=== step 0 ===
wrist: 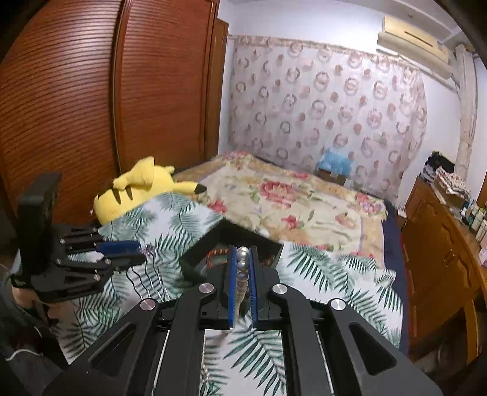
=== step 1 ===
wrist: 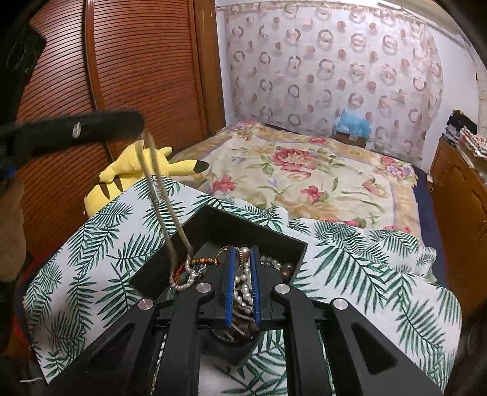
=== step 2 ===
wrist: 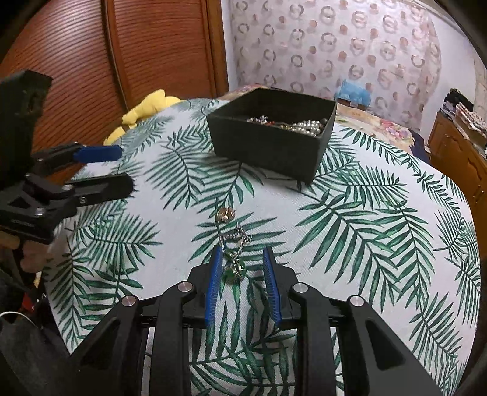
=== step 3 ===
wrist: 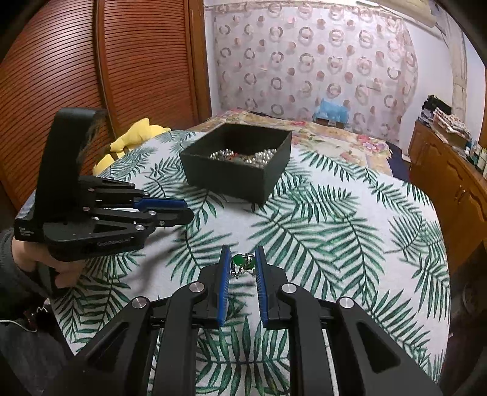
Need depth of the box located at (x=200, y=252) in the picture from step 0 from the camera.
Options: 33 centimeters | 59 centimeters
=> 33 centimeters
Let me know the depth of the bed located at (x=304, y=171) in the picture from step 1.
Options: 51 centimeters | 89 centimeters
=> 89 centimeters
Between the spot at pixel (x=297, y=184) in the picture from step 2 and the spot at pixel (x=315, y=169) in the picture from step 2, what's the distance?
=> 3 centimeters
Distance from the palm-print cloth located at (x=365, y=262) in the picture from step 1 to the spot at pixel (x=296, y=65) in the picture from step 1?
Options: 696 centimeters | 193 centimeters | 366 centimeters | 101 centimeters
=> 193 centimeters
